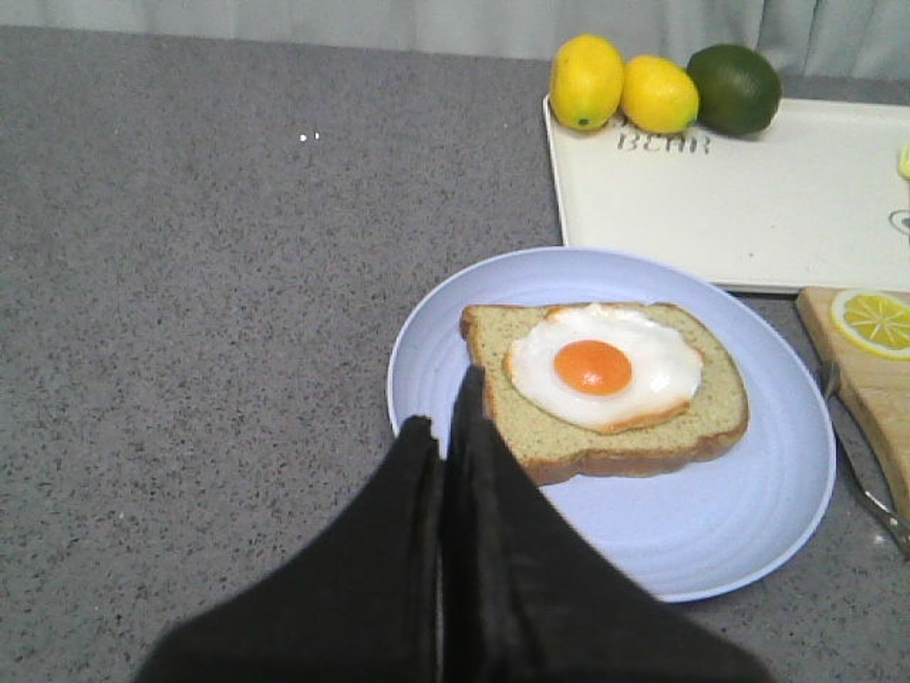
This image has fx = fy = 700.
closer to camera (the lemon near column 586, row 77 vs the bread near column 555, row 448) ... The bread
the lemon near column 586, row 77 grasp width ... 5.9 cm
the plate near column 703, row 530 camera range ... 34.0 cm
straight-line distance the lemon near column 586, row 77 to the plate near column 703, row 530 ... 37.5 cm
